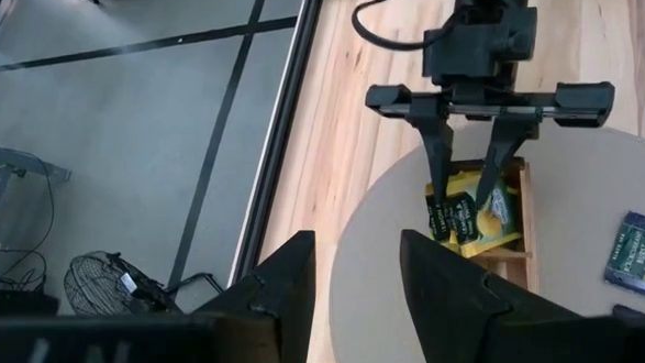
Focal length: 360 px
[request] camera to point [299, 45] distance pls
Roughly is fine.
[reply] 0.53 meters
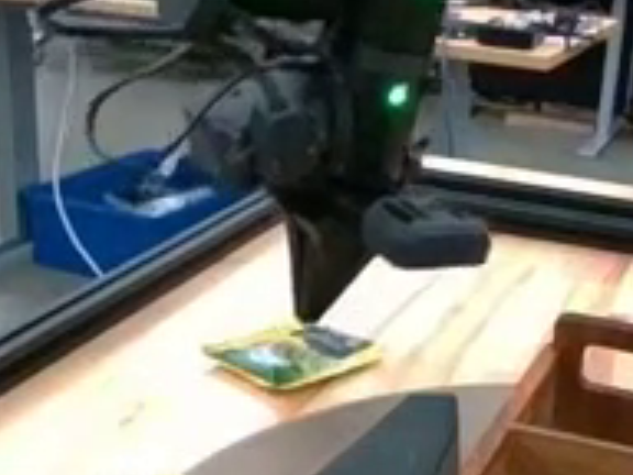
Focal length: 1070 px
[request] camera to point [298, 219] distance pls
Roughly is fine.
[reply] 0.53 meters
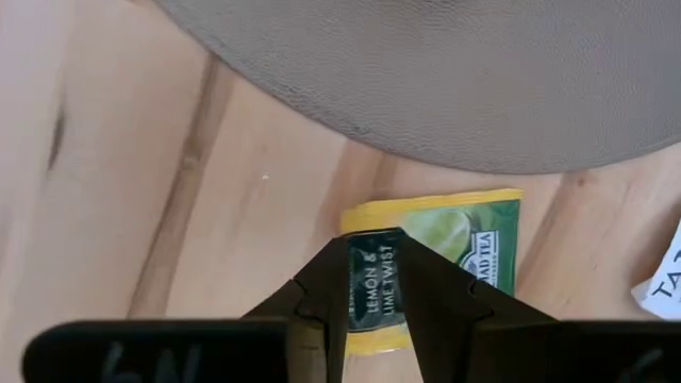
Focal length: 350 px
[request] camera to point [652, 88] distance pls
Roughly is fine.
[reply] 0.14 meters
